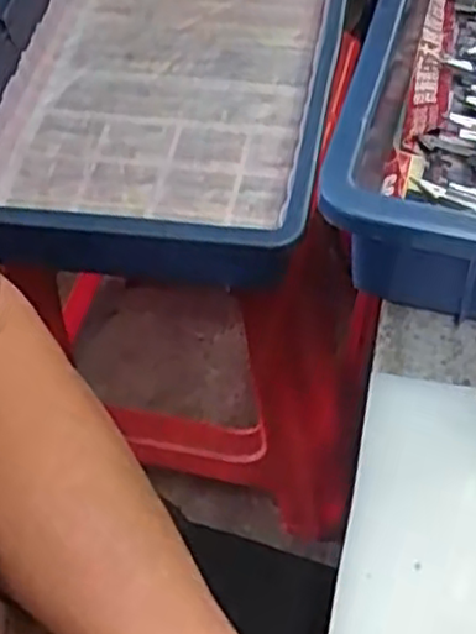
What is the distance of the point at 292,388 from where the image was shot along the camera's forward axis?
0.811m

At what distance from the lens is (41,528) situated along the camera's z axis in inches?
11.90

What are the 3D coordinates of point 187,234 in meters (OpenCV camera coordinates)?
(-0.032, -0.053, 0.556)

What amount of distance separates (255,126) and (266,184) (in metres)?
0.058

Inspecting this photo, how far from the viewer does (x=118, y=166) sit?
671 mm

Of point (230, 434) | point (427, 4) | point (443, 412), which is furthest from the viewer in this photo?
point (230, 434)

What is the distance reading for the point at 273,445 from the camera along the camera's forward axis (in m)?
0.869

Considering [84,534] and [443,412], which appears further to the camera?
[443,412]

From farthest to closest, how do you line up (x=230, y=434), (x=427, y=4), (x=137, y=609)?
1. (x=230, y=434)
2. (x=427, y=4)
3. (x=137, y=609)

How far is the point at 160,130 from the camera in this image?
702mm

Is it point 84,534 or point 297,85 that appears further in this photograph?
point 297,85

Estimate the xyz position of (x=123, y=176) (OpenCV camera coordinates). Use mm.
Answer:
(-87, -107, 661)

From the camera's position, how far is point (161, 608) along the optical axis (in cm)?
28.4

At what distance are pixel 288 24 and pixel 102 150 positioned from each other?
0.213 meters

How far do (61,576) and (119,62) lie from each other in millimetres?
524

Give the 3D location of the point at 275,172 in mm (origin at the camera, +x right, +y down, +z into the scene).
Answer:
(29, -111, 659)

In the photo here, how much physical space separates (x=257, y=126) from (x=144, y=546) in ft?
1.475

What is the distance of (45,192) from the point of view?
2.173ft

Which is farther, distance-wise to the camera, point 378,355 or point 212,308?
point 212,308

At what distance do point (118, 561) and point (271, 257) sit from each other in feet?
0.975

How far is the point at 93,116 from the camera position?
69.9cm

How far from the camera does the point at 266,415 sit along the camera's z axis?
0.846 metres

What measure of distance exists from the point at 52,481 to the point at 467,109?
27.6 cm
